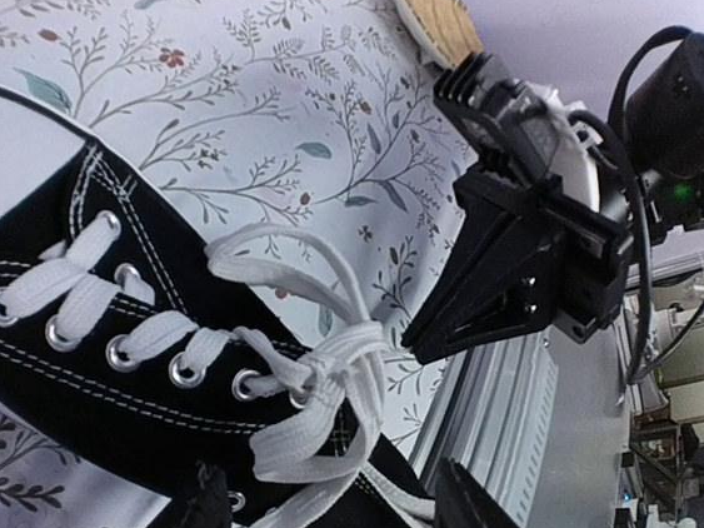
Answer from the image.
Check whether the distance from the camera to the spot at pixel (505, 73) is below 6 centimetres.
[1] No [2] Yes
[1] No
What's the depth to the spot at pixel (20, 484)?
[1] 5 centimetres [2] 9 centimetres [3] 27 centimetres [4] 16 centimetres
[2] 9 centimetres
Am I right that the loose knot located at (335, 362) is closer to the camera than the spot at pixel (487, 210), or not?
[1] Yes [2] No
[1] Yes
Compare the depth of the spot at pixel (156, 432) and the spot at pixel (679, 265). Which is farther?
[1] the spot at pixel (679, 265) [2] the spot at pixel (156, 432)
[1] the spot at pixel (679, 265)
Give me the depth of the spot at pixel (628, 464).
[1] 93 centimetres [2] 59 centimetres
[2] 59 centimetres
